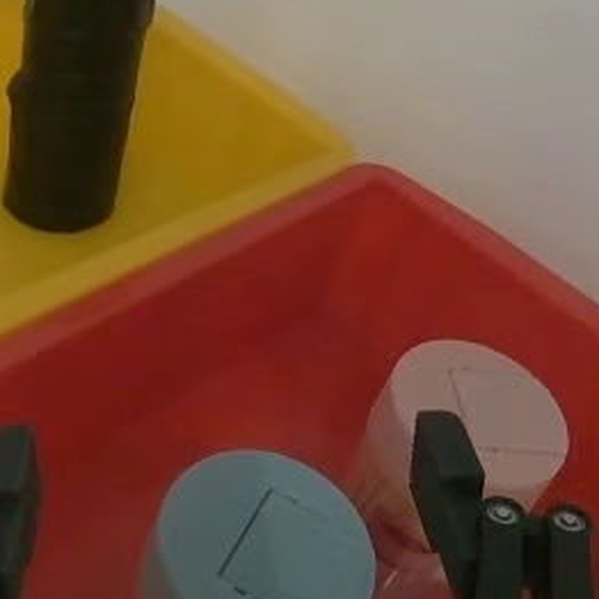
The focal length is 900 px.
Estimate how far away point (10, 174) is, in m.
0.370
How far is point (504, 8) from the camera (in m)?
0.357
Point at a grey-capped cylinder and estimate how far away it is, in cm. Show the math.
Pixel: (257, 545)
Edge pixels: (152, 541), (371, 541)
Size in the image = 371 - 152 = 219 px
Physical size: about 4.8 cm
Distance from the camera = focal length * physical size / size in the image = 900 * 4.8 / 219 = 19.7 cm
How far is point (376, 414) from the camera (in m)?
0.244
